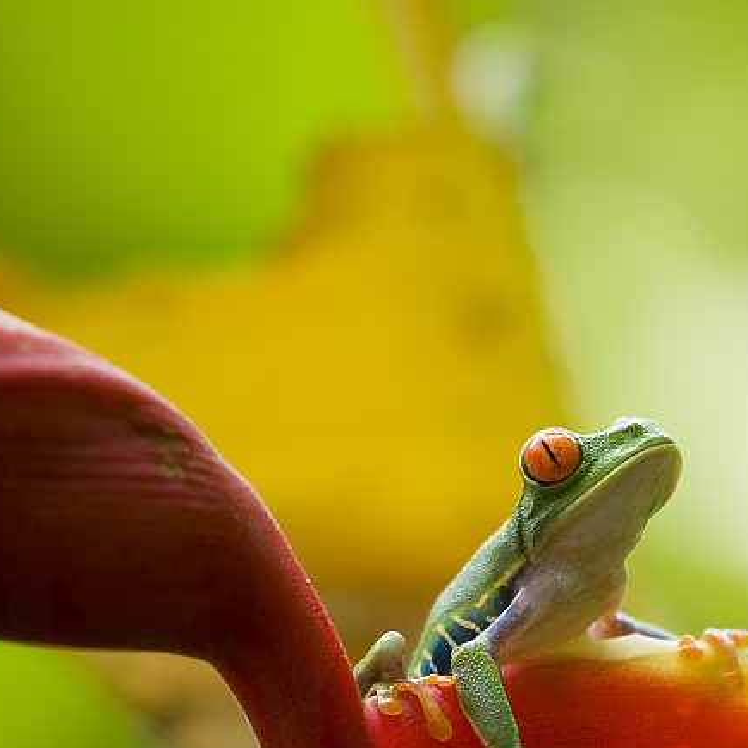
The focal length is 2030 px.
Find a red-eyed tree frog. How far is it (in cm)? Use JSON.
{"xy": [544, 595], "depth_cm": 20.2}
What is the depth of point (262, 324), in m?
0.282
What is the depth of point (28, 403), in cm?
13.4
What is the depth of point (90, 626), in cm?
13.6
